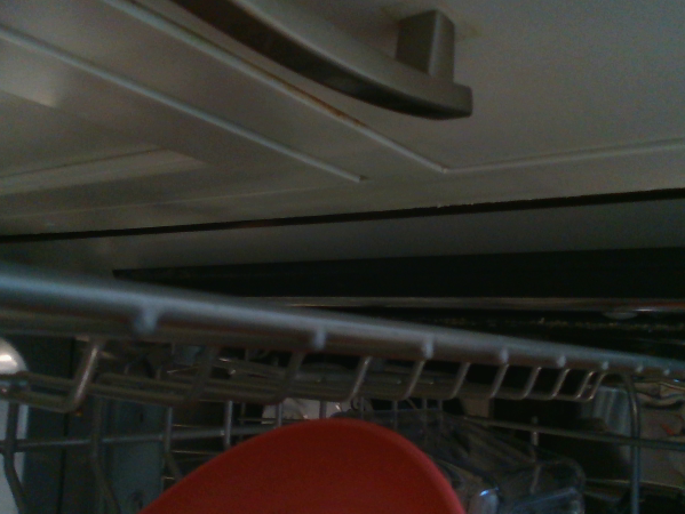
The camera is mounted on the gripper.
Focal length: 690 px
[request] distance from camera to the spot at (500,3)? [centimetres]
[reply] 15.6 centimeters.
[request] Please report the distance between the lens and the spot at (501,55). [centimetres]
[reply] 18.2 centimeters.
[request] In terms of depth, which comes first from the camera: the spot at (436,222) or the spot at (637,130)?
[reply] The spot at (637,130).
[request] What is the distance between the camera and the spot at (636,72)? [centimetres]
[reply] 18.7 centimeters.
